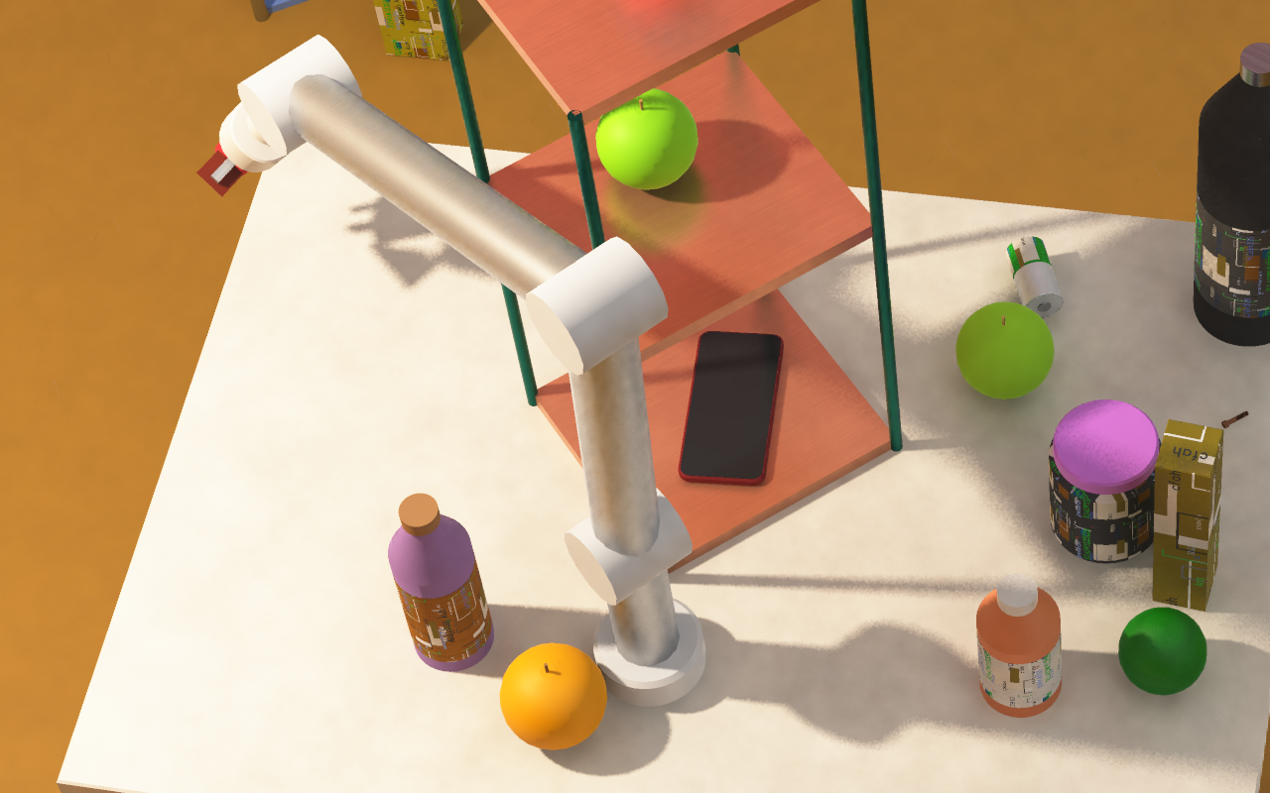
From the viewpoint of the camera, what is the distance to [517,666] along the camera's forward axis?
280.0cm

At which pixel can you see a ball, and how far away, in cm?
(1162,650), 275.6 cm

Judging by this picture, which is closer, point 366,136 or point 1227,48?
point 366,136

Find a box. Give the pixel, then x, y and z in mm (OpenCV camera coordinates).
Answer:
(1187,514), at (410, 88, 2738)

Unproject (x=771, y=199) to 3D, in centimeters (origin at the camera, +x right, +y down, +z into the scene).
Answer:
(10.1, -14.6, 274.0)

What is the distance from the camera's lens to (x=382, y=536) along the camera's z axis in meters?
2.963

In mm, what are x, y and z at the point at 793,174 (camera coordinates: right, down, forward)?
(118, -166, 2751)

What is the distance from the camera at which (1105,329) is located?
3.004 metres

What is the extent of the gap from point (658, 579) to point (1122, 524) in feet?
1.209

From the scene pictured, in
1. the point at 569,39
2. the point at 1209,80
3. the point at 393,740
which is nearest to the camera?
the point at 569,39

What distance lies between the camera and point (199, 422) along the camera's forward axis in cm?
304.6

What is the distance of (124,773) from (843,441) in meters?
0.626

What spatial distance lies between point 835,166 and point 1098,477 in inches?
48.23

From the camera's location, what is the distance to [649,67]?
8.053ft

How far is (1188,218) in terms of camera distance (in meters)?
3.879

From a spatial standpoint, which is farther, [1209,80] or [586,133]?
[1209,80]

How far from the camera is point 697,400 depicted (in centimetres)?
298.0

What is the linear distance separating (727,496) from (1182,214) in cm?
110.7

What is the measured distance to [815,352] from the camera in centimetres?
300.5
